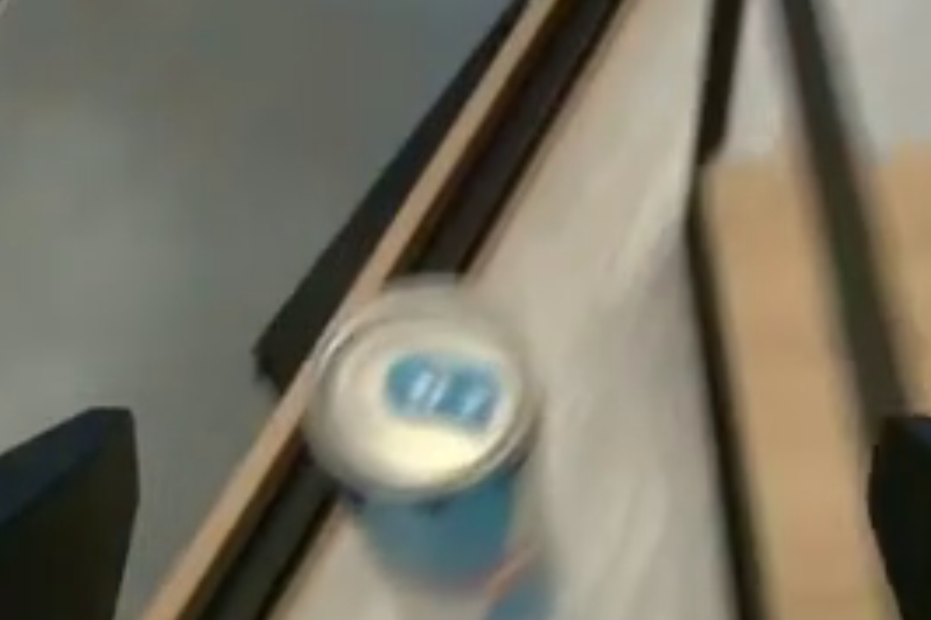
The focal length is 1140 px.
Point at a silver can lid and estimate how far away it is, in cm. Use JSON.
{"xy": [428, 397], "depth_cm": 24.9}
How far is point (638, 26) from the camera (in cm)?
47.8
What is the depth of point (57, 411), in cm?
142.7
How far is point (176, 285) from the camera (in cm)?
150.9
